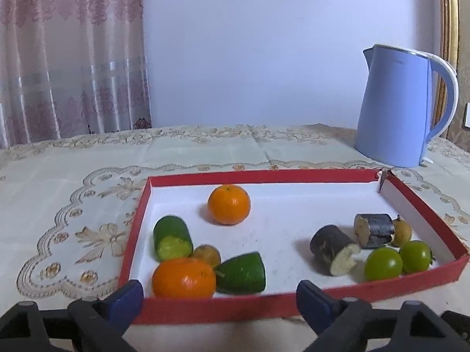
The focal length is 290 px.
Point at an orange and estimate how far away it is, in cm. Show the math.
Position in the image: (229, 201)
Edges: (207, 204), (250, 204)
Apparent size = 250 - 207 = 43 px
Physical size ~ 4.3 cm
Depth = focal length * physical size / apparent size = 290 * 4.3 / 43 = 29.0 cm
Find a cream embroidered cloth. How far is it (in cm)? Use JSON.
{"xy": [34, 222], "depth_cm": 31.0}
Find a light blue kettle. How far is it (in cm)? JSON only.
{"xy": [394, 133], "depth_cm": 45.7}
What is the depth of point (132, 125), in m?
1.301
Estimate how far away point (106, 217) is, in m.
0.320
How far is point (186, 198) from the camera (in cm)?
34.4
